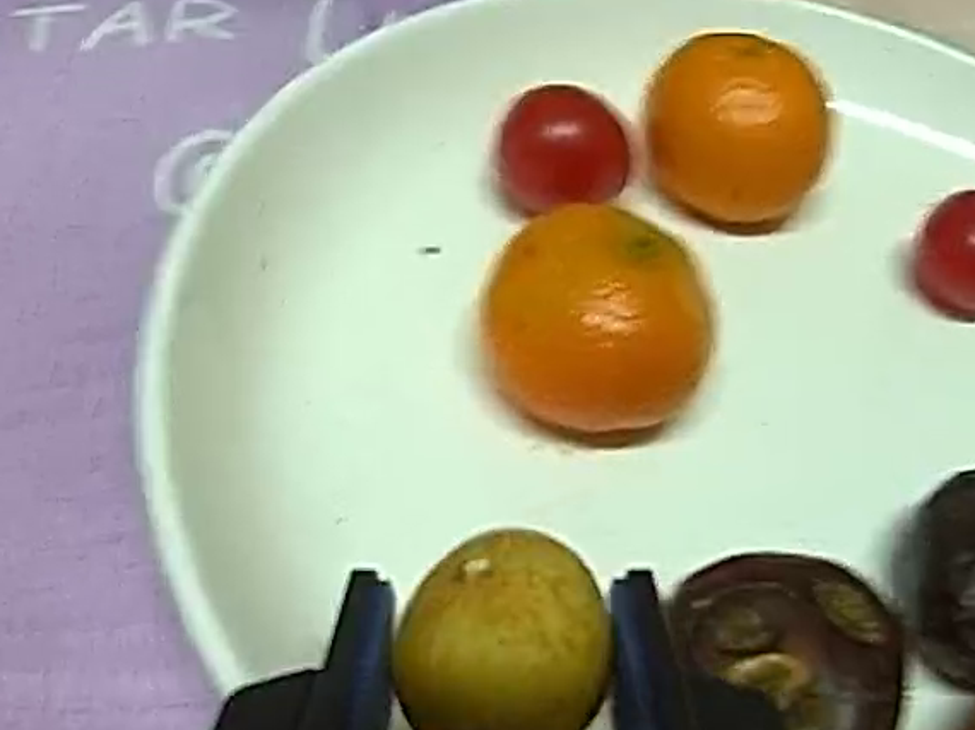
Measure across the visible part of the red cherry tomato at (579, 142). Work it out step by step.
True size ≈ 2.8 cm
Endpoints: (497, 157), (625, 134)
Size in pixels = √((625 − 497)² + (157 − 134)²) = 130 px
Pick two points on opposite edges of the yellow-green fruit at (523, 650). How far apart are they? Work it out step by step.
True size ≈ 2.3 cm
Endpoints: (394, 650), (609, 650)
Size in pixels = 609 − 394 = 215 px
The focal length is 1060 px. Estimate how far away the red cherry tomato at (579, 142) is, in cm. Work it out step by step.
Depth = focal length × true size ÷ size in pixels = 1060 × 2.8 ÷ 130 = 22.8 cm
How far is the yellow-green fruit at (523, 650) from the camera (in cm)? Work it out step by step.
Depth = focal length × true size ÷ size in pixels = 1060 × 2.3 ÷ 215 = 11.3 cm
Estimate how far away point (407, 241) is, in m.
0.22
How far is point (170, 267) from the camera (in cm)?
17.3
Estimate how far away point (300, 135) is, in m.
0.21
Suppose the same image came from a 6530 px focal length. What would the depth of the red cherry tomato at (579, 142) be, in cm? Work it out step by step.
Depth = focal length × true size ÷ size in pixels = 6530 × 2.8 ÷ 130 = 140.6 cm
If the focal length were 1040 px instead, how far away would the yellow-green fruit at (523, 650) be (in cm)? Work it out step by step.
Depth = focal length × true size ÷ size in pixels = 1040 × 2.3 ÷ 215 = 11.1 cm
